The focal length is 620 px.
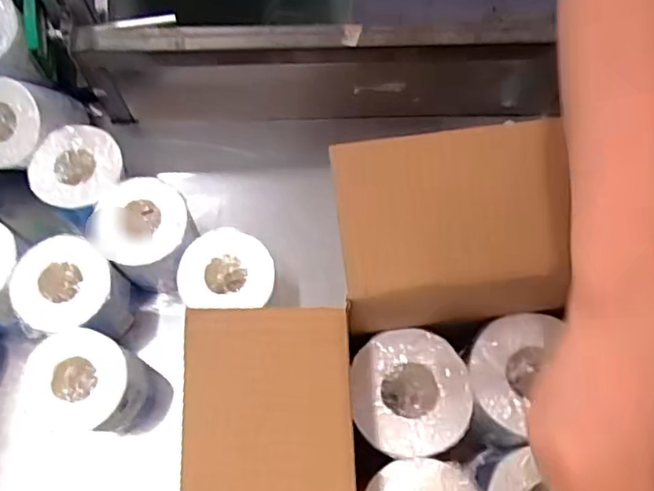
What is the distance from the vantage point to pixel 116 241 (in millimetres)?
645

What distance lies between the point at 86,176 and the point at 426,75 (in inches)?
16.02

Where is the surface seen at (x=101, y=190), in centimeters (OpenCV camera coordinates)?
(-24.0, -5.9, 66.0)

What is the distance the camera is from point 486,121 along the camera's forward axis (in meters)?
0.849

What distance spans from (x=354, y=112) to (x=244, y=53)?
18.9 cm

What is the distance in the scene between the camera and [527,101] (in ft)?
2.669

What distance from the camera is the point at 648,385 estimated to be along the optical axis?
0.244m

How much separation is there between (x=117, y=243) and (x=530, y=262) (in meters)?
0.423

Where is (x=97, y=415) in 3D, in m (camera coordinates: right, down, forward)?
(-0.220, 0.162, 0.595)

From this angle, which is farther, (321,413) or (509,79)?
(509,79)

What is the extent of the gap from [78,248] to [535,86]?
0.579 metres

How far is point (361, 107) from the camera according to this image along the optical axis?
32.09 inches

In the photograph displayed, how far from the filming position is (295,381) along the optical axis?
398mm

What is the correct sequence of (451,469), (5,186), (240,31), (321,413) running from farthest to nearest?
(5,186), (240,31), (451,469), (321,413)

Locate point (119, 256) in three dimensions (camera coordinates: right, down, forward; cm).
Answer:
(-21.4, 1.1, 64.2)

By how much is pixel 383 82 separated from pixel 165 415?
0.476 m

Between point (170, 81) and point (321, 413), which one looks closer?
point (321, 413)

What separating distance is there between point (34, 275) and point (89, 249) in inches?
2.29

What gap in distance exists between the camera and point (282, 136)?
824 millimetres

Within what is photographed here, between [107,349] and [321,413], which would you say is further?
[107,349]

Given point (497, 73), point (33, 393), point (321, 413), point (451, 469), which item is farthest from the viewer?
point (497, 73)

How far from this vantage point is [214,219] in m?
0.759

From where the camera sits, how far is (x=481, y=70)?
0.735m
